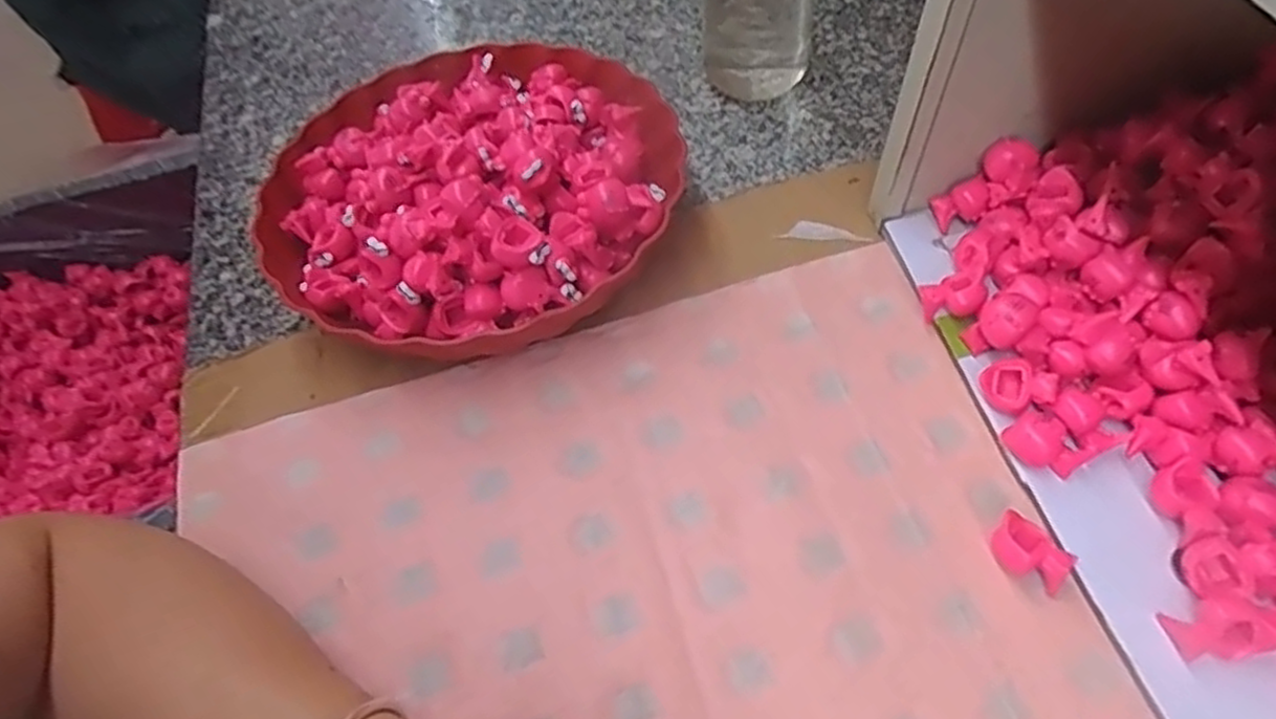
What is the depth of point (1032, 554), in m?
0.323
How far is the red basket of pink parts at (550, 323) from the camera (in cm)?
44.3
